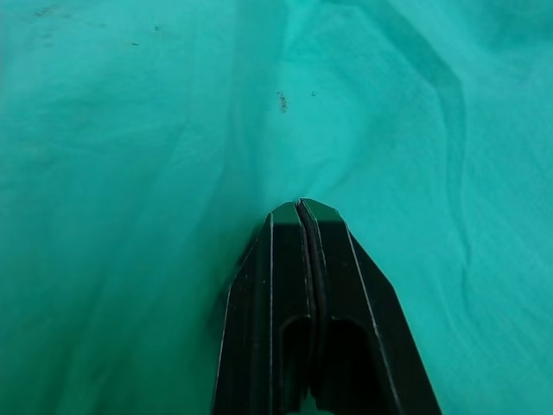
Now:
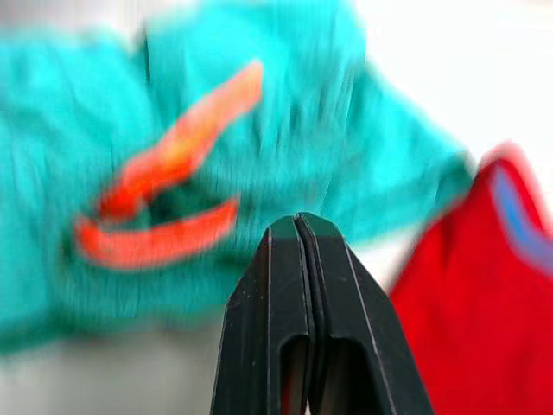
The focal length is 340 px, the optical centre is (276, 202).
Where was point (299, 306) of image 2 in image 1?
on the gripper
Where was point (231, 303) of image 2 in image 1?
on the gripper
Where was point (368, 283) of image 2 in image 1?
on the gripper
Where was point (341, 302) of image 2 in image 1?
on the gripper
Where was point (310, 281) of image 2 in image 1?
on the gripper
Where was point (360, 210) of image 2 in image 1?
out of view
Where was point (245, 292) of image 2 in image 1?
on the gripper
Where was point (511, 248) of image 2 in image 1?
out of view
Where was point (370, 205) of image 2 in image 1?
out of view
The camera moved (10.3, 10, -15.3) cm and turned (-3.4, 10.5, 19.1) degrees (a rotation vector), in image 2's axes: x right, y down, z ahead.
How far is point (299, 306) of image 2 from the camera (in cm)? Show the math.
Same point in image 1: it moves with the camera, so can't triangulate
Estimated depth ≈ 5.9 cm
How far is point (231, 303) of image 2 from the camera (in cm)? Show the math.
Same point in image 1: it moves with the camera, so can't triangulate
Estimated depth ≈ 6.2 cm
